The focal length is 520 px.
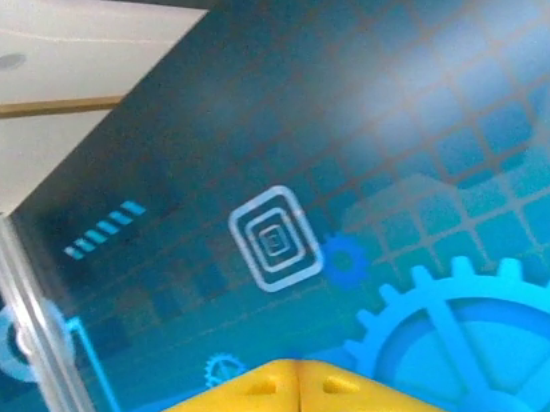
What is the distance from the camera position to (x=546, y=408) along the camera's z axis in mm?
385

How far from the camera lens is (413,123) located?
1.315 ft

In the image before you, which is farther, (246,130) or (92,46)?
(92,46)

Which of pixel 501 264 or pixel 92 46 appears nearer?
pixel 501 264

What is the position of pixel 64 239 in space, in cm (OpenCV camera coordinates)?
(-29.3, 4.6, 73.8)

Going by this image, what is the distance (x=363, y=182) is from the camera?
43.8 cm

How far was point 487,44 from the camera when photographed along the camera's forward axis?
13.98 inches

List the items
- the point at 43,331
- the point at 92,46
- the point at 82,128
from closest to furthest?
the point at 43,331
the point at 92,46
the point at 82,128

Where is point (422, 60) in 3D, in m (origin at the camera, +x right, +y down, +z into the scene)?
(0.111, -0.109, 0.385)

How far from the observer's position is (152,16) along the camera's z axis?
2.675 metres

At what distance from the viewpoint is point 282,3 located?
444mm

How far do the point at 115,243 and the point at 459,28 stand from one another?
1.587 ft

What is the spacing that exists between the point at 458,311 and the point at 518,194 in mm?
107

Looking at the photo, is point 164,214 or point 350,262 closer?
point 350,262

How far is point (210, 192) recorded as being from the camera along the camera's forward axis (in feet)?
1.800

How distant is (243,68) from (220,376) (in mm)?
346

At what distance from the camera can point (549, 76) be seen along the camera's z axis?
0.336 metres

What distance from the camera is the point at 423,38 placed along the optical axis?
0.381m

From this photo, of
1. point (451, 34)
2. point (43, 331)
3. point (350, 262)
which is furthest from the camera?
point (43, 331)

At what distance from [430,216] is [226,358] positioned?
302mm

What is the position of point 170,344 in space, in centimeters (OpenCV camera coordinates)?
(-12.8, 17.0, 64.9)

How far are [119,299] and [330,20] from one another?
1.501 feet

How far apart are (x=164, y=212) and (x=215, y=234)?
78 mm
